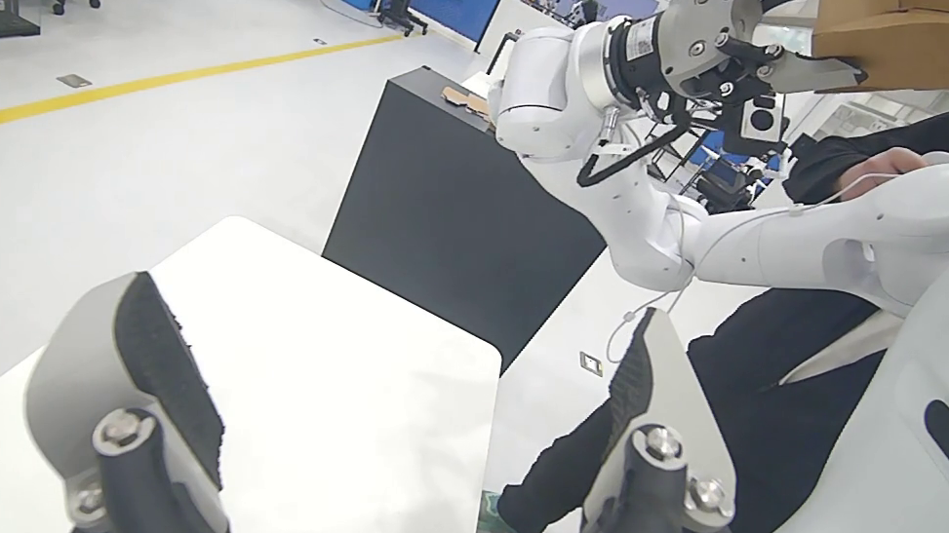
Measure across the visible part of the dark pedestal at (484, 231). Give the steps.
Actual span ≈ 71.1 cm
Edges: (361, 151), (572, 288)
Span in the image = sqrt((572 - 361)^2 + (288 - 151)^2) = 252 px
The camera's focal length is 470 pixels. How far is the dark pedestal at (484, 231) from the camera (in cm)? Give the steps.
Depth = focal length * actual span / span in the image = 470 * 71.1 / 252 = 132.6 cm
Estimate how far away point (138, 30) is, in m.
2.99
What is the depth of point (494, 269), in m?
1.36
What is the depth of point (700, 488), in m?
0.08
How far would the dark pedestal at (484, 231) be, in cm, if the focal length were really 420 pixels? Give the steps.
Depth = focal length * actual span / span in the image = 420 * 71.1 / 252 = 118.5 cm
